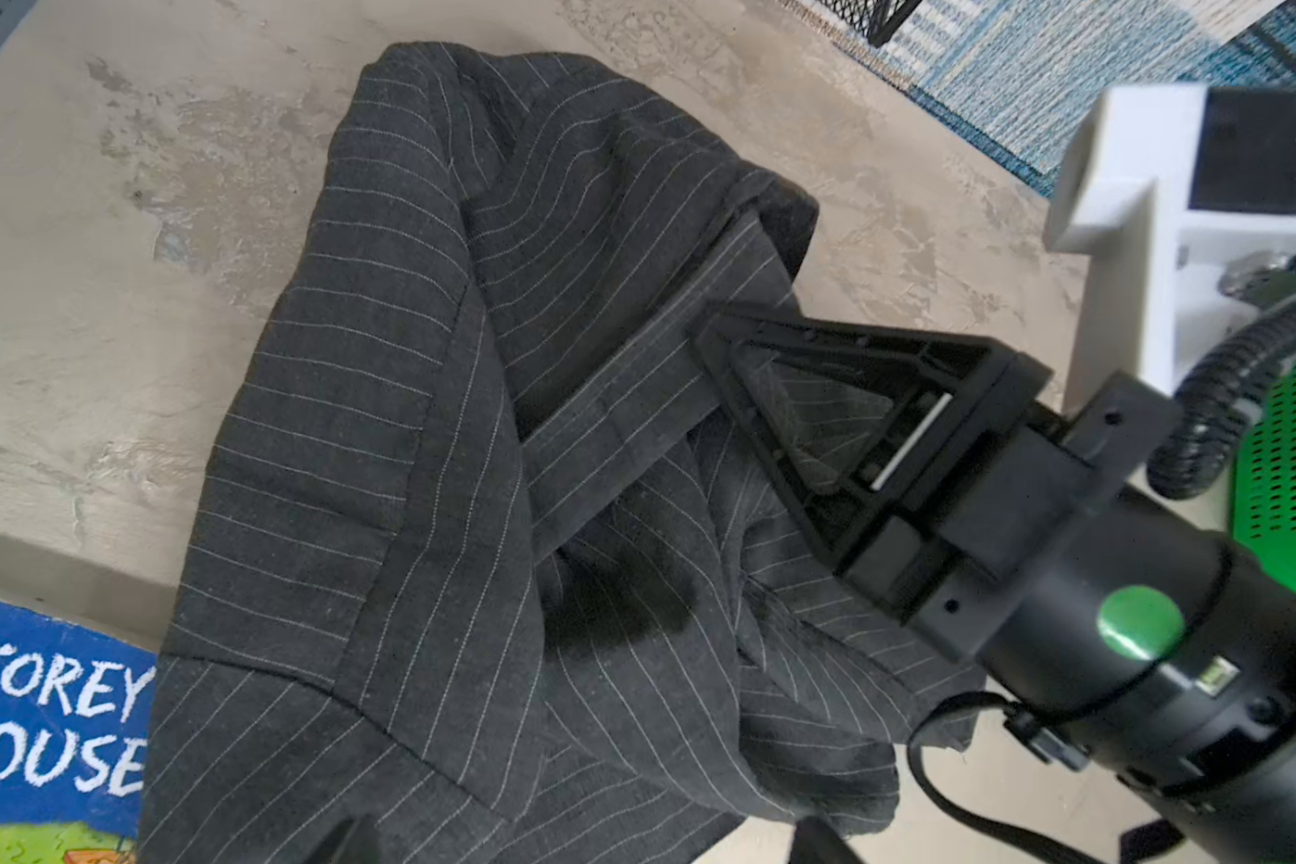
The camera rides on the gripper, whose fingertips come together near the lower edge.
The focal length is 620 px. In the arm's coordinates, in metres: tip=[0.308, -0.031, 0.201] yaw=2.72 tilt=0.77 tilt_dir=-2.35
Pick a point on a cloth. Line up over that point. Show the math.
Cloth: at (514, 638)
Going straight down, the gripper lands at: (461, 758)
Offset right in the image ≈ 0.016 m
Offset up in the image ≈ 0.036 m
Image right, in the arm's axes = (cos(yaw), sin(yaw)) = (cos(2.72), sin(2.72)) = (-0.912, 0.409)
Image up, in the arm's axes = (-sin(yaw), cos(yaw)) = (-0.409, -0.912)
Move = offset right * image right + offset up * image up = 0.016 * (-0.912, 0.409) + 0.036 * (-0.409, -0.912) = (-0.029, -0.026) m
New position = tip + move = (0.308, -0.031) + (-0.029, -0.026) = (0.279, -0.057) m
Length of the move = sqrt((-0.029)^2 + (-0.026)^2) = 0.039 m
Lined up to begin with (within 0.02 m)? 0.039 >= 0.02, so no
